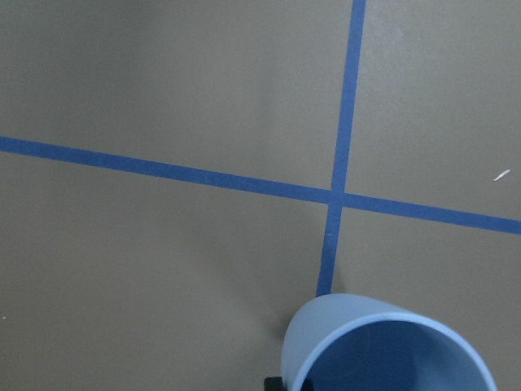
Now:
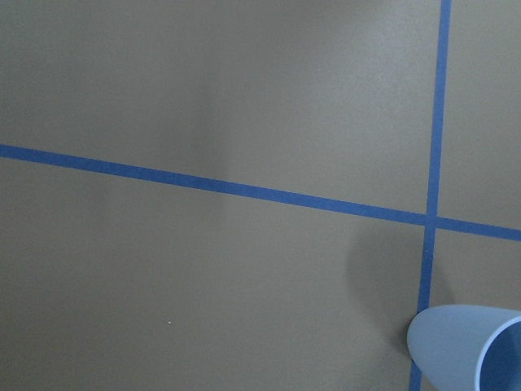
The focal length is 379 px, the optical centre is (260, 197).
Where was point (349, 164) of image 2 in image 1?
[236, 128]
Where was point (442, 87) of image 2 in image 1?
[357, 35]
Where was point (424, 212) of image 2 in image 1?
[328, 187]
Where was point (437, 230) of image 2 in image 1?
[344, 209]
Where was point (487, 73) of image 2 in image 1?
[415, 18]
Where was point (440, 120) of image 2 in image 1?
[352, 75]
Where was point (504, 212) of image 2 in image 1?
[430, 188]
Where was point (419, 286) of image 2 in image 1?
[318, 276]
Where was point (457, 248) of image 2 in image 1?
[367, 232]
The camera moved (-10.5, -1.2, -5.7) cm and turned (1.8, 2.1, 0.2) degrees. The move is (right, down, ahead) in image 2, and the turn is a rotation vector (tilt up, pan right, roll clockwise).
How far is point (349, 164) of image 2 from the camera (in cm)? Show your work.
In image 1: (236, 128)
Lens distortion: small
With the camera's turn undone = (236, 128) rotated by (-1.8, -2.1, -0.2) degrees = (222, 140)
Disparity in x = 222 - 349 = -127 px
Pixels from centre = 222 - 260 = -38 px
Depth = (focal length × move right - pixels from centre × move ahead) / disparity = (379 × (-10.5) - (-38) × (-5.7)) / (-127) = (-3979.5 - 216.6) / (-127) = -4196.1 / (-127) = 33.0 cm
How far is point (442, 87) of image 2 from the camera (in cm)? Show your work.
In image 1: (357, 35)
Lens distortion: small
With the camera's turn undone = (357, 35) rotated by (-1.8, -2.1, -0.2) degrees = (341, 50)
Disparity in x = 341 - 442 = -101 px
Pixels from centre = 341 - 260 = 81 px
Depth = (focal length × move right - pixels from centre × move ahead) / disparity = (379 × (-10.5) - 81 × (-5.7)) / (-101) = (-3979.5 - (-461.7)) / (-101) = -3517.8 / (-101) = 34.8 cm
